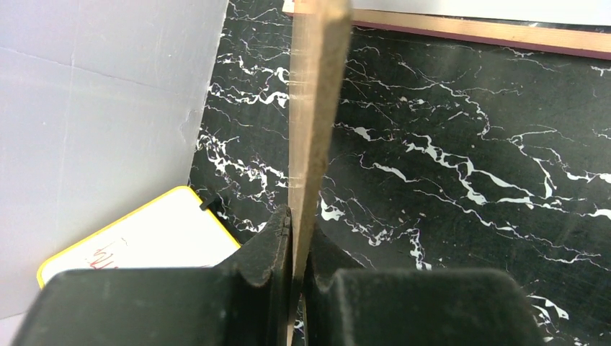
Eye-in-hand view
> Pixel <284, 33> from pixel <281, 180>, distance? Give it in centimeters. No need to be exact.
24 centimetres
> How do pixel <537, 163> and pixel <88, 129> compare, which is closer to the camera?
pixel <537, 163>
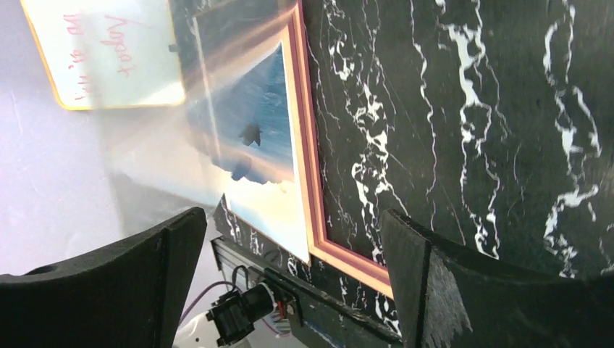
> Pixel <38, 190> from pixel <536, 135>, distance? Give it in centimeters. No need to be exact.
87 centimetres
> How do pixel <244, 135> and pixel <503, 54> compare, which is closer to the camera?
pixel <503, 54>
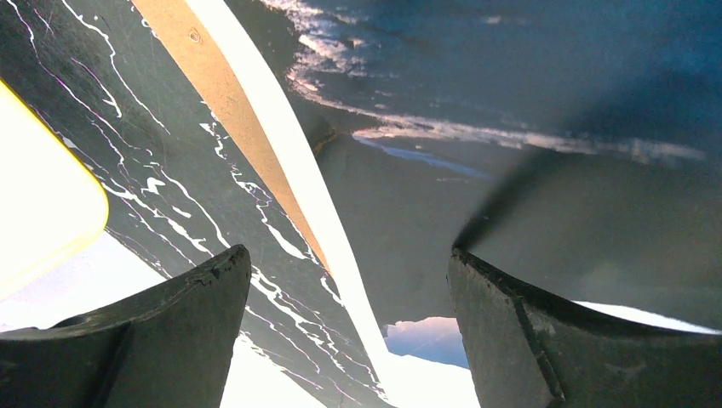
> Pixel <221, 53> from pixel <417, 383>, distance? Give it in centimeters. No need to be exact.
24 centimetres
> How do pixel <417, 383> and pixel <221, 53> compare, which is closer to the camera?
pixel <221, 53>
